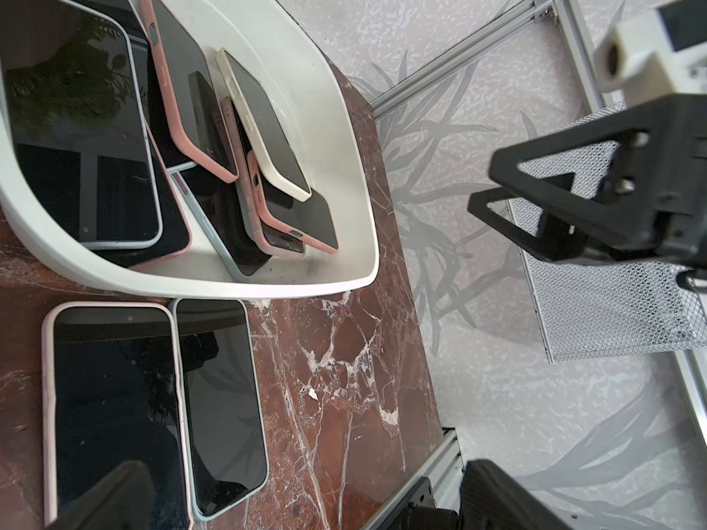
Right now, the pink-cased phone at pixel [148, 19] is 32.7 centimetres from the gripper tips.
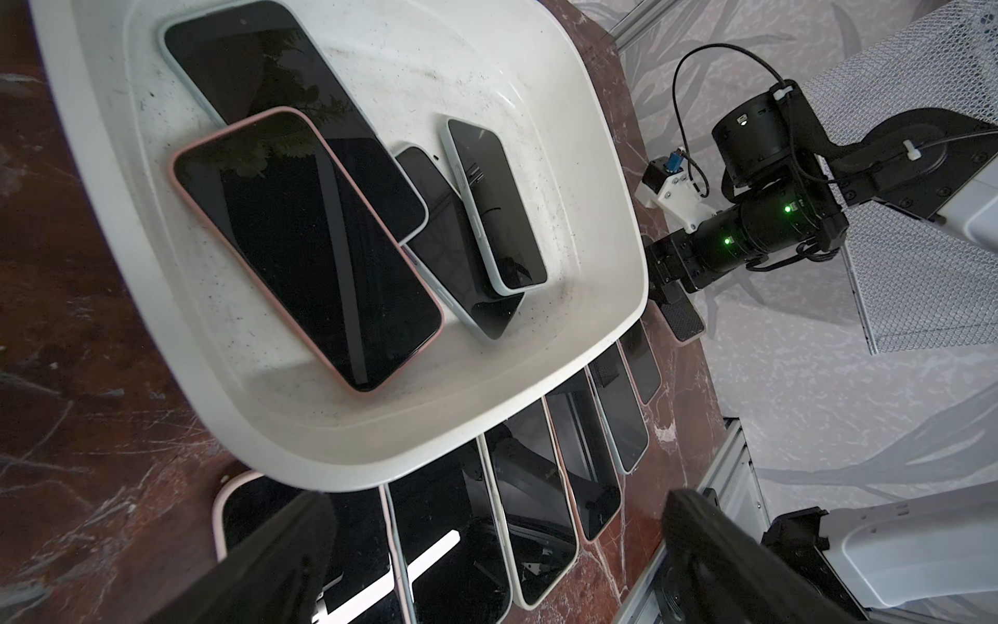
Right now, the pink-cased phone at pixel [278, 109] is 21.5 centimetres from the gripper tips.
